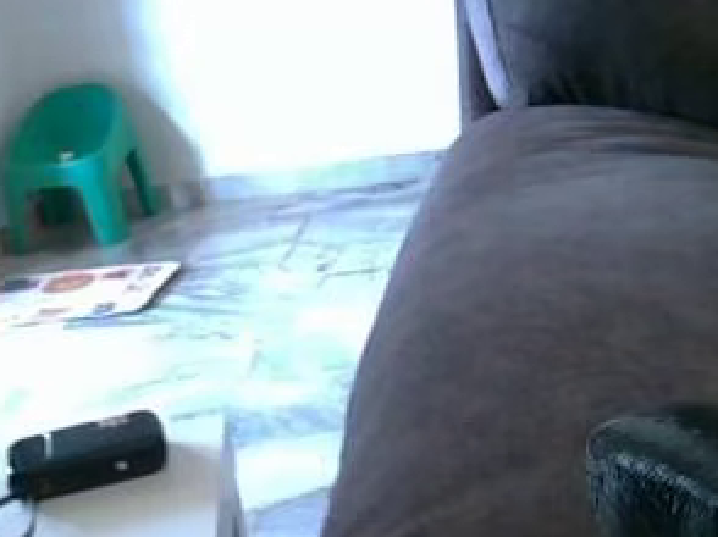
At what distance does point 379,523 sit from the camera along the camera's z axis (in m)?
0.24

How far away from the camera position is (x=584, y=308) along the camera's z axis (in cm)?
30.6

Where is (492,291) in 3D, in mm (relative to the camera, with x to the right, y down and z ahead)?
(43, 8, 345)

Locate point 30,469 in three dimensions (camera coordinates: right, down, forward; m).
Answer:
(-0.250, 0.152, 0.715)

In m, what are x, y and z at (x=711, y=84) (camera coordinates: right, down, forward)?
(0.213, -0.111, 0.666)

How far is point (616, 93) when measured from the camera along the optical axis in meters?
0.69

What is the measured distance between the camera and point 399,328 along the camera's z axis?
0.36 meters

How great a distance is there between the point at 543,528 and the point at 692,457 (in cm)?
13.0

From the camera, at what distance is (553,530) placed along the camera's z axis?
0.21m

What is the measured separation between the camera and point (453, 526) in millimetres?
226

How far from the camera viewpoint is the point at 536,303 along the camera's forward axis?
0.32m

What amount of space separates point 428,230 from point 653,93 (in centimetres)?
25.3

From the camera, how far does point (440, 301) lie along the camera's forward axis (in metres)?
0.36

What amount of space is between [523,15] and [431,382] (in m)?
0.48

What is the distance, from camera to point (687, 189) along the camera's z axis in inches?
17.65
